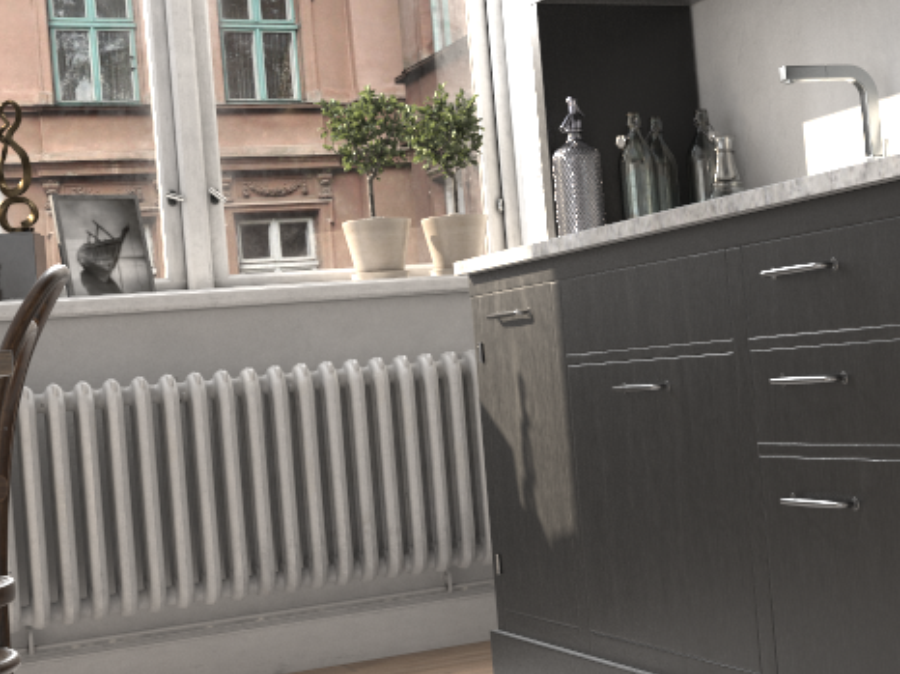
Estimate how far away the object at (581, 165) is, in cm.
386.0
